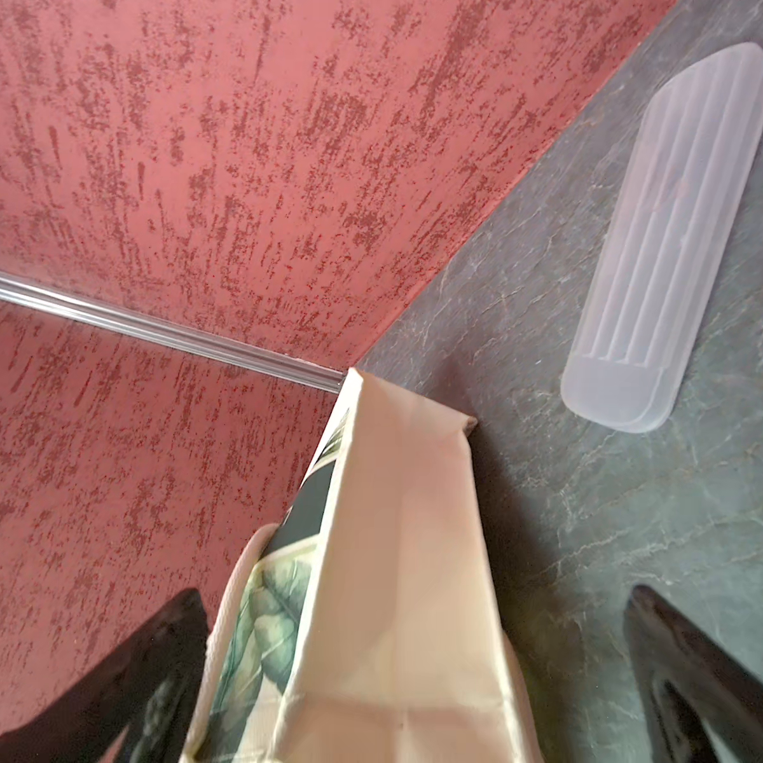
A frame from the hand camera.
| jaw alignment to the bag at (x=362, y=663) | 26 millimeters to the left and 146 millimeters down. |
